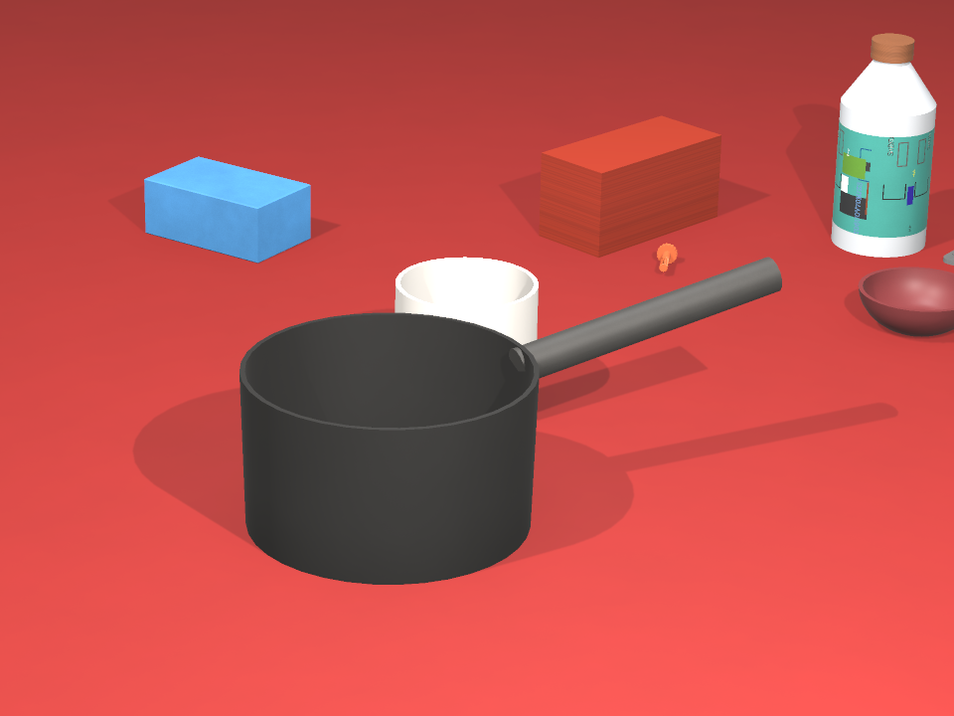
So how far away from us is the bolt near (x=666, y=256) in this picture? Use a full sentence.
The bolt near (x=666, y=256) lies at roughly 214 centimetres from the camera.
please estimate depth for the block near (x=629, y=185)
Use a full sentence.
The range from the camera to the block near (x=629, y=185) is 216 centimetres.
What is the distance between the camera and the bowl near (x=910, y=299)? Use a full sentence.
The bowl near (x=910, y=299) is at a depth of 207 centimetres.
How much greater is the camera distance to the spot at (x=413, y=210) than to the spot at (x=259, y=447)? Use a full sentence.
The range offset of the spot at (x=413, y=210) beyond the spot at (x=259, y=447) is 55 centimetres.
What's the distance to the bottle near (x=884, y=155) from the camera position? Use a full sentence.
From where the picture was taken, the bottle near (x=884, y=155) is about 214 centimetres away.
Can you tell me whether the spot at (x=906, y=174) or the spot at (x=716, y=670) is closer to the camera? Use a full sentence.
Between the spot at (x=906, y=174) and the spot at (x=716, y=670), the one that comes first in depth is the spot at (x=716, y=670).
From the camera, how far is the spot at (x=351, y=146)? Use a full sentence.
The camera is separated from the spot at (x=351, y=146) by 237 centimetres.
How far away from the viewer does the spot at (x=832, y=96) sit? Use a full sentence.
Judging by eye, the spot at (x=832, y=96) is 251 centimetres from the camera.
